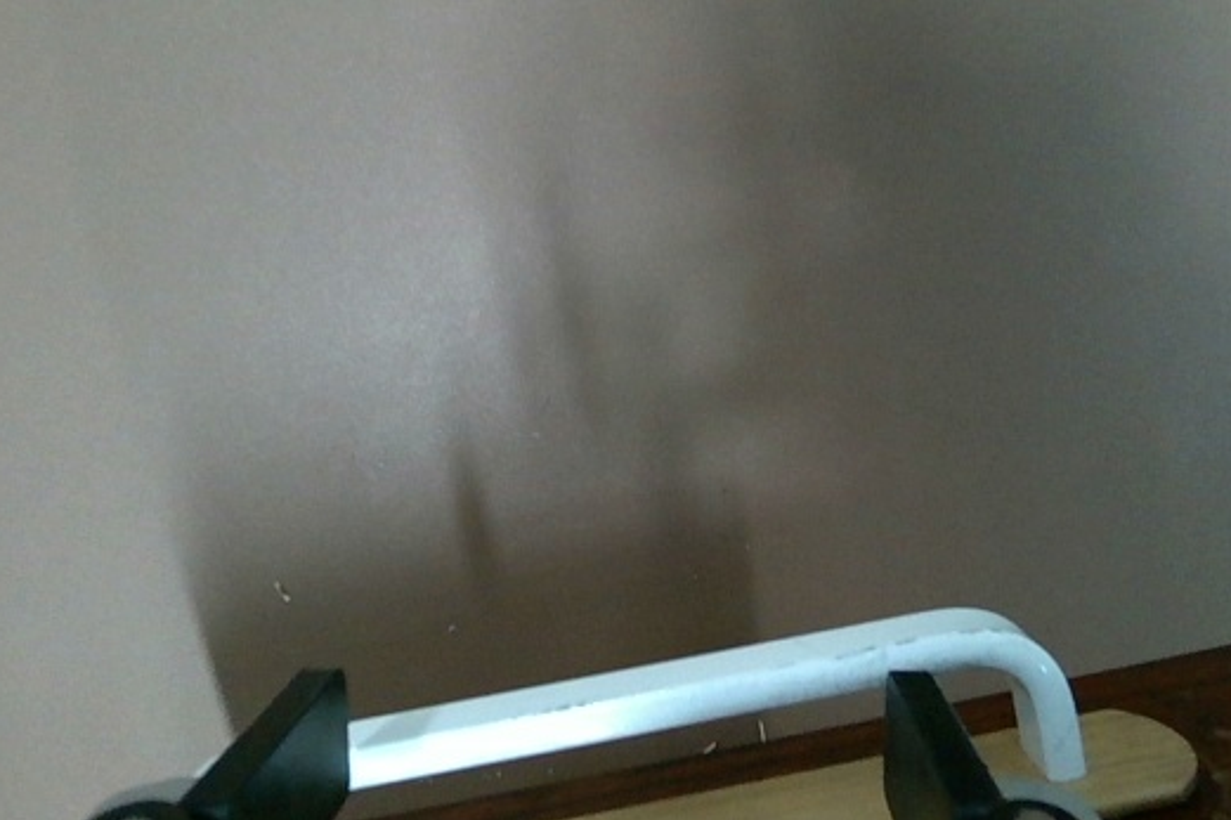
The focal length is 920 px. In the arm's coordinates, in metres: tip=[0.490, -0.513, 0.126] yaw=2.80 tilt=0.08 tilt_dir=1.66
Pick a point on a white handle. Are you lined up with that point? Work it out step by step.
White handle: at (754, 679)
Spot straight below the gripper: (618, 694)
Offset right in the image ≈ 0.025 m
Offset up in the image ≈ 0.001 m
Image right, in the arm's axes = (cos(yaw), sin(yaw)) = (cos(2.80), sin(2.80)) = (-0.942, 0.335)
Image up, in the arm's axes = (-sin(yaw), cos(yaw)) = (-0.335, -0.942)
Move = offset right × image right + offset up × image up = 0.025 × (-0.942, 0.335) + 0.001 × (-0.335, -0.942) = (-0.024, 0.007) m
Target = tip + move = (0.490, -0.513) + (-0.024, 0.007) = (0.466, -0.506) m
Length of the move = √((-0.024)² + 0.007²) = 0.025 m
Lined up (within 0.02 m)? 0.025 ≥ 0.02, so no
